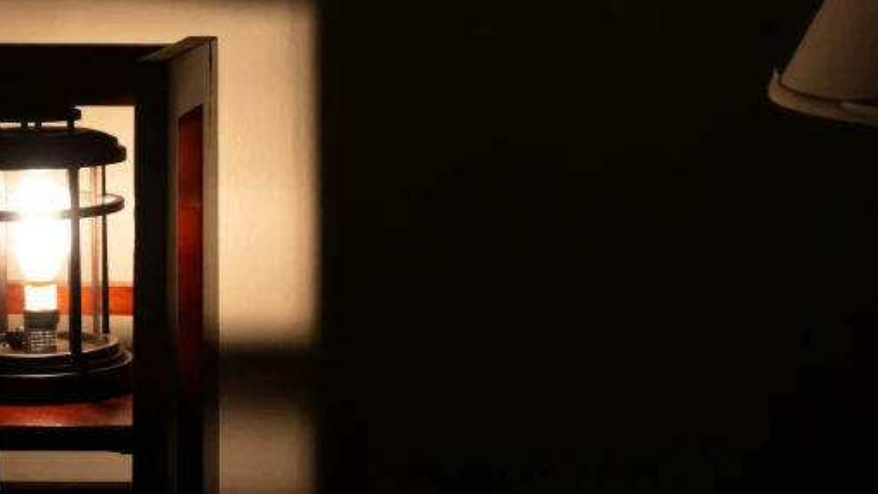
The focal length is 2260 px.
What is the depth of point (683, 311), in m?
1.78
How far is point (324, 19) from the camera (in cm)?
176.7
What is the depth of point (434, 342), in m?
1.78
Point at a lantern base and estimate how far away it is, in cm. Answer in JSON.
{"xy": [38, 373], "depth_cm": 160.6}
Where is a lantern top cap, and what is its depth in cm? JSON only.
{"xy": [31, 140], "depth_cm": 158.4}
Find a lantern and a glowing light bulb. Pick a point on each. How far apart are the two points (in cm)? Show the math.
Lantern: at (35, 258), depth: about 163.4 cm
Glowing light bulb: at (40, 234), depth: about 163.2 cm
Offset across the image: about 1.8 cm
Depth offset = 163.4 - 163.2 = 0.2 cm
Distance = sqrt(offset across the image^2 + depth offset^2) = sqrt(1.8^2 + 0.2^2) = 1.8 cm
